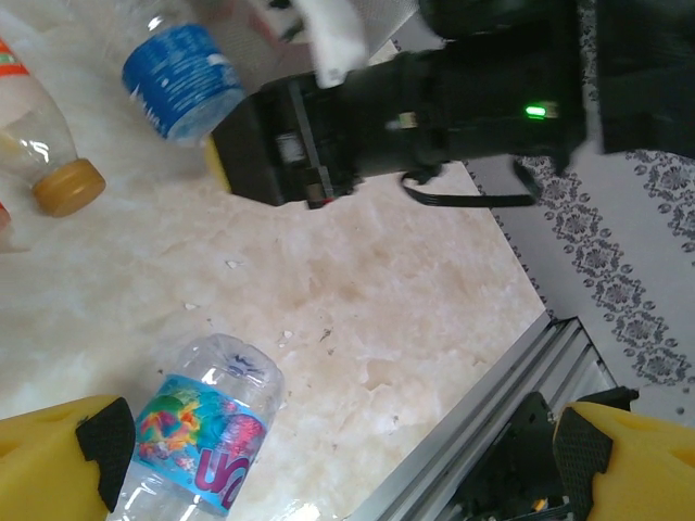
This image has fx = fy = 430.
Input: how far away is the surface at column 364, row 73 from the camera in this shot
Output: The distance from the camera to the surface at column 364, row 73 is 0.210 metres.
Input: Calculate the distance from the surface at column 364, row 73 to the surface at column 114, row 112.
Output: The Euclidean distance from the surface at column 364, row 73 to the surface at column 114, row 112 measures 0.231 metres.
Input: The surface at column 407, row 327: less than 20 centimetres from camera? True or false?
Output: False.
